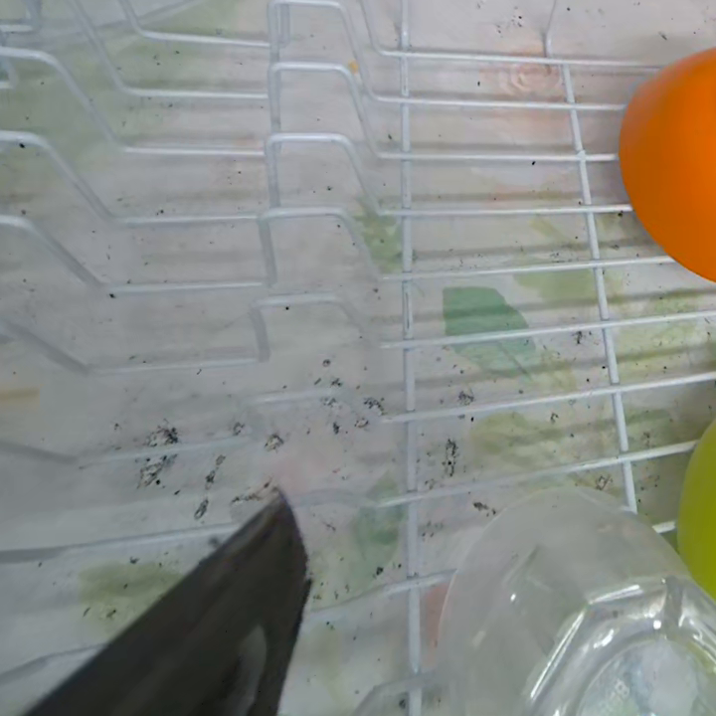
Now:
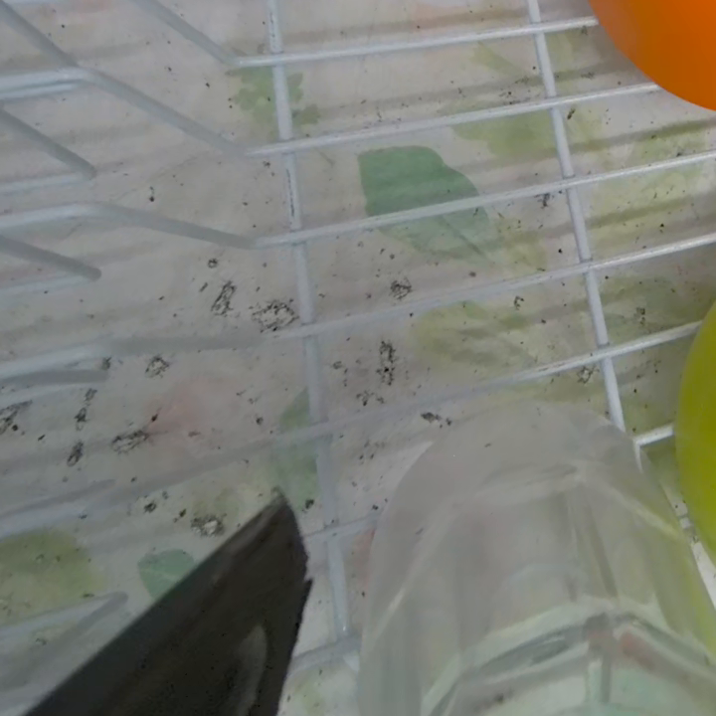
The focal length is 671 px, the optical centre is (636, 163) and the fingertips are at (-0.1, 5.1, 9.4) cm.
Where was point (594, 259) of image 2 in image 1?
[620, 383]
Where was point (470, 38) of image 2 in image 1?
[542, 211]
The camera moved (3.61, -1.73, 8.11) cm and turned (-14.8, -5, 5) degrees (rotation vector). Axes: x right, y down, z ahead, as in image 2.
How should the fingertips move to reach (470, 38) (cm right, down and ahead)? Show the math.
In image 1: (542, 211)
Lens distortion: small
Without the rotation = (542, 211) rotated by (14.8, 5, -5) degrees = (597, 42)
Disparity in x = 597 − 470 = 127 px
Pixels from centre = 597 − 636 = -39 px
Depth = (focal length × move right − pixels from centre × move ahead) / disparity = (671 × 3.61 − (-39) × 8.11) / 127 = (2422.31 − (-316.29)) / 127 = 2738.6 / 127 = 21.6 cm
Right of the camera ≈ -5.3 cm
Down from the camera ≈ -3.8 cm
Offset = (right, down, depth) − fingertips = (-5.3, -3.8, 21.6) − (-0.1, 5.1, 9.4) = (-5.2, -8.9, 12.2) cm
Between the fingers? no
